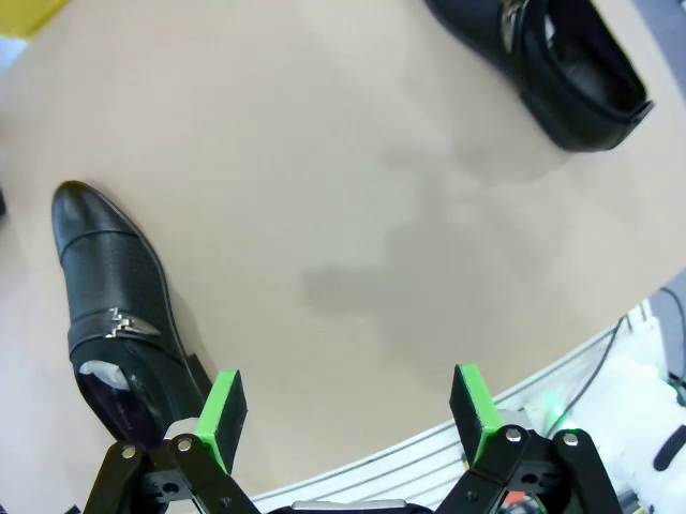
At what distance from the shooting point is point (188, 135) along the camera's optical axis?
0.310m

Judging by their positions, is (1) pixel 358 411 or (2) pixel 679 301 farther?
(2) pixel 679 301

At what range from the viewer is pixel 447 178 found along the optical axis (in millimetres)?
302

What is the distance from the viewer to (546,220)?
0.987ft

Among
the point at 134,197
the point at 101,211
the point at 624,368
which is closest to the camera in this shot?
the point at 101,211

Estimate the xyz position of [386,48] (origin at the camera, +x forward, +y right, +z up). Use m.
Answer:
(0.290, 0.036, 0.182)

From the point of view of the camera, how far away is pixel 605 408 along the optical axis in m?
0.391

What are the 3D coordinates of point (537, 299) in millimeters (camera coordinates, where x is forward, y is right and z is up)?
(310, 170, -30)

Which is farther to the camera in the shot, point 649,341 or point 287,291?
point 649,341

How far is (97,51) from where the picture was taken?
0.302m

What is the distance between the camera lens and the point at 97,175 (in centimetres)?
31.9

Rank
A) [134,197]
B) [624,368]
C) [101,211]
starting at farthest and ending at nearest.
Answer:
[624,368] > [134,197] > [101,211]

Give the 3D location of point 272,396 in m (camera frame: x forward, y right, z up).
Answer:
(0.336, -0.064, -0.119)

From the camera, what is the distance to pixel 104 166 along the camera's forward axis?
1.041 ft

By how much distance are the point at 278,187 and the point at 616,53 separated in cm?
29.3

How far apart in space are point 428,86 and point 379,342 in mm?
219

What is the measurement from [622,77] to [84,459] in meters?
0.676

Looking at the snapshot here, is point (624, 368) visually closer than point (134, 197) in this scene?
No

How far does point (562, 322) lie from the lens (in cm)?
31.2

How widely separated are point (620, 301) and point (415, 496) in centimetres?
39.1

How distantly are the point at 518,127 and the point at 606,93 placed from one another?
8.5 centimetres

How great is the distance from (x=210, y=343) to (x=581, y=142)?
35.6cm

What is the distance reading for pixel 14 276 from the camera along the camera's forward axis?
1.117ft
